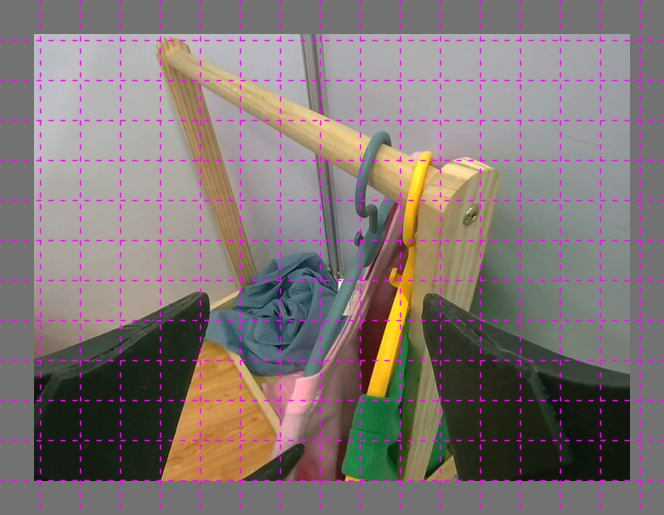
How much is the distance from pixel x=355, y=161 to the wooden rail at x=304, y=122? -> 0.067 metres
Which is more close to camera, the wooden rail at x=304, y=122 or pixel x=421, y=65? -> the wooden rail at x=304, y=122
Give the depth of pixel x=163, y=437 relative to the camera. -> 0.111 metres
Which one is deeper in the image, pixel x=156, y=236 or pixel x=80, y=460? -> pixel x=156, y=236
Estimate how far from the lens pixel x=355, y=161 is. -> 0.234 metres
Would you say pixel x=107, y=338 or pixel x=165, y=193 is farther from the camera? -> pixel x=165, y=193
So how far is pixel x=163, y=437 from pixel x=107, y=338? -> 0.039 metres
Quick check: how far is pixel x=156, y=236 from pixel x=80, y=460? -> 0.742 metres
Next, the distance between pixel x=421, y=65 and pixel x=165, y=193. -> 0.523 metres
